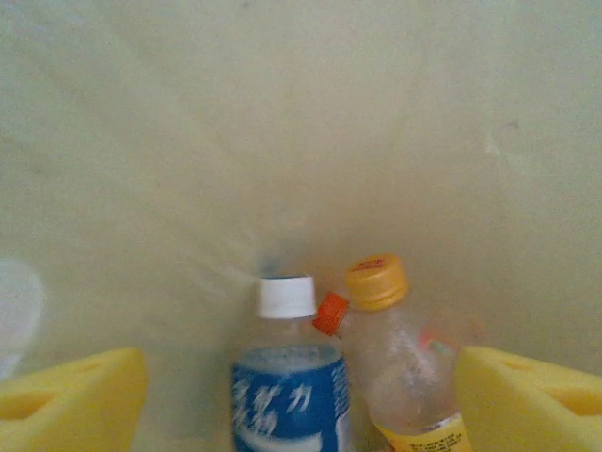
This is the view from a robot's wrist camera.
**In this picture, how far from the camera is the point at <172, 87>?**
about 21.2 centimeters

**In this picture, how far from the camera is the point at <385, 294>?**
about 19.7 centimeters

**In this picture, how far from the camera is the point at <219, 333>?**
about 30.0 centimeters

